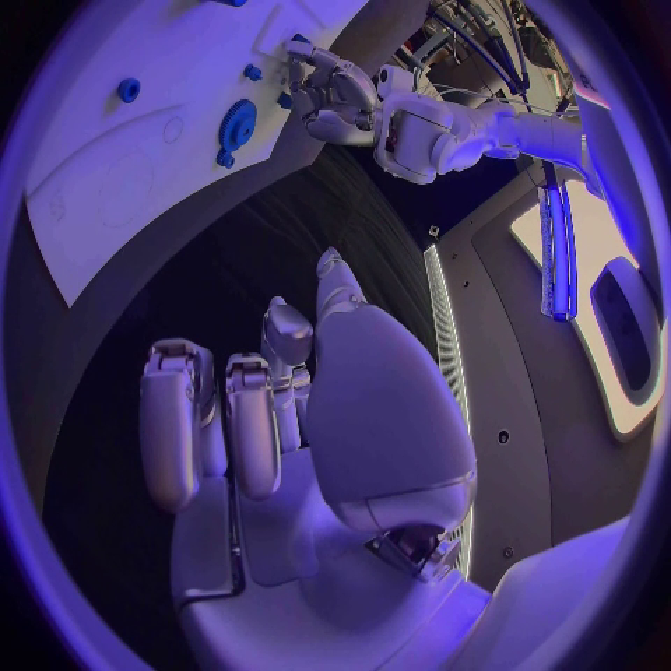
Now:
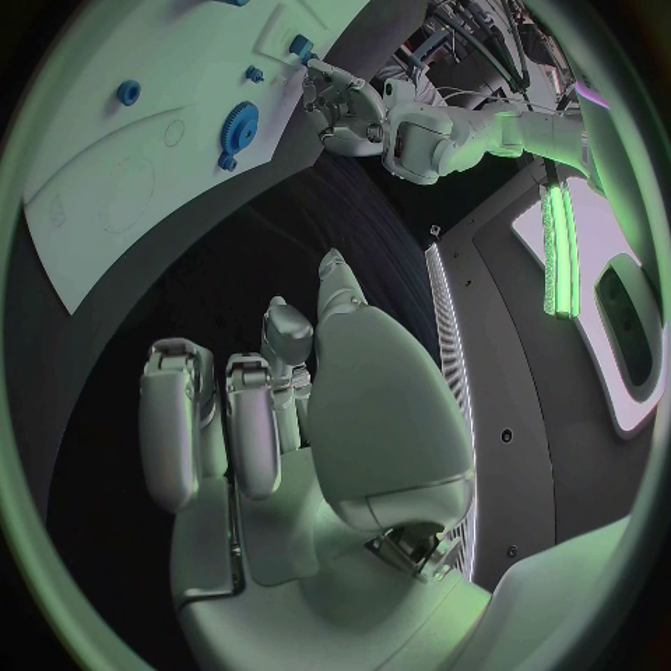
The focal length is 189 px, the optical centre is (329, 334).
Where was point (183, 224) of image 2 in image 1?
[181, 220]
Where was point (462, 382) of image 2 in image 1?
[459, 382]
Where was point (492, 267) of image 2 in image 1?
[490, 269]
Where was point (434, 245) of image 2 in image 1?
[432, 246]
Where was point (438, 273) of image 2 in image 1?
[436, 274]
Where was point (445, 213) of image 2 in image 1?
[442, 215]
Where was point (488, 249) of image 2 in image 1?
[486, 251]
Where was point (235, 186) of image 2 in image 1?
[233, 183]
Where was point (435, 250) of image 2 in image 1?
[434, 251]
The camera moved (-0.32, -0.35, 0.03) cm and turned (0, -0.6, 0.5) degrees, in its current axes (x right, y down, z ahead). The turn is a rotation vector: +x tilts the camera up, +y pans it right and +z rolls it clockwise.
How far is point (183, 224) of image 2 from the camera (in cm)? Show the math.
Match in image 1: (181, 220)
Lens distortion: too large to triangulate
Depth by eye ≈ 22.9 cm
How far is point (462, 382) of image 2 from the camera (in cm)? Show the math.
Match in image 1: (459, 382)
Lens distortion: too large to triangulate
Depth by eye ≈ 142.7 cm
